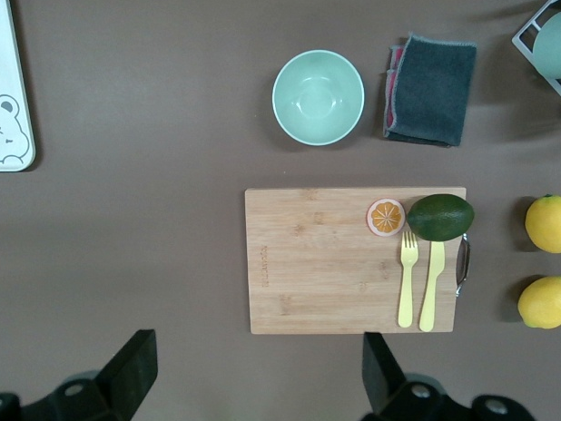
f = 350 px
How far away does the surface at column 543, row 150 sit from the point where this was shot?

0.510 meters

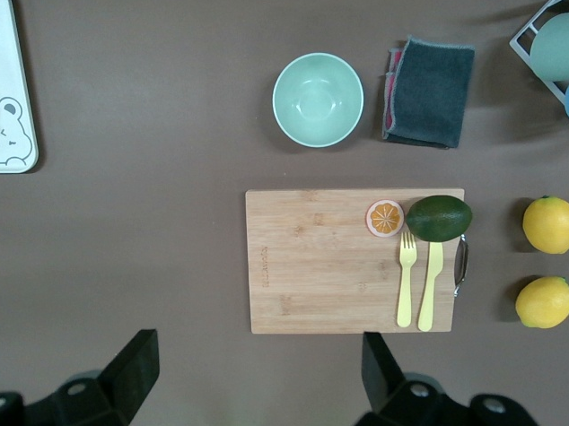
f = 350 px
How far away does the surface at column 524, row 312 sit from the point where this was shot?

0.524 meters

